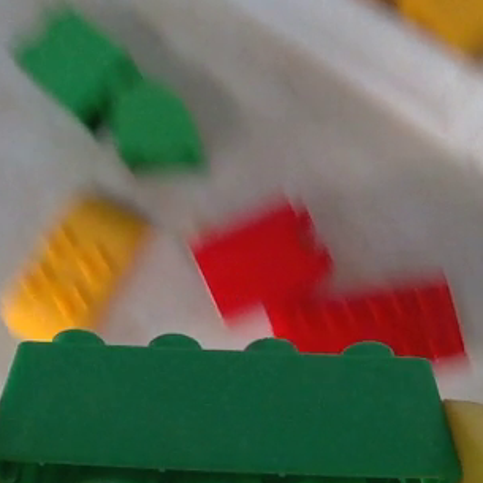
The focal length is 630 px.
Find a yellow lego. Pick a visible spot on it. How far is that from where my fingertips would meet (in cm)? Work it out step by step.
Where the fingertips would meet: pixel (215, 441), depth: about 9.3 cm
Yellow lego: pixel (64, 290), depth: about 22.9 cm
Forward = object depth - fingertip depth = 22.9 - 9.3 = 13.6 cm
Right of the fingertips: about -5.5 cm
Down from the fingertips: about -0.4 cm
Distance = sqrt(forward^2 + right^2 + down^2) = sqrt(13.6^2 + (-5.5)^2 + (-0.4)^2) = 14.7 cm
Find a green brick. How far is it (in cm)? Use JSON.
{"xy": [265, 453], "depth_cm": 8.3}
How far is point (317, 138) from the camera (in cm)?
25.2
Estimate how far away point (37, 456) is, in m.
0.081
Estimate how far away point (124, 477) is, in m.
0.088
